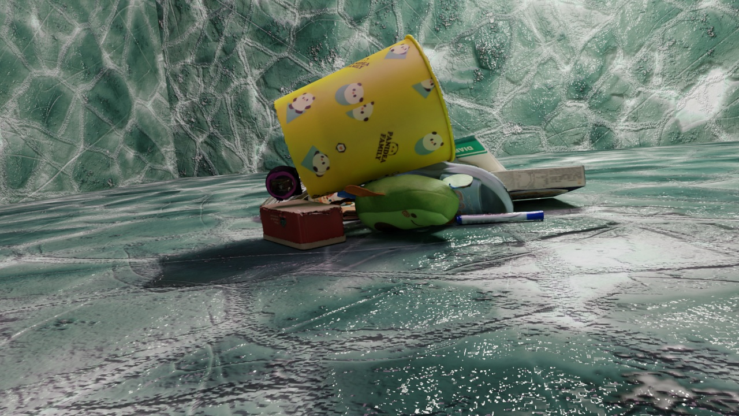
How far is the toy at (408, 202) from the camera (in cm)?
86.9
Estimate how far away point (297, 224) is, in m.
0.856
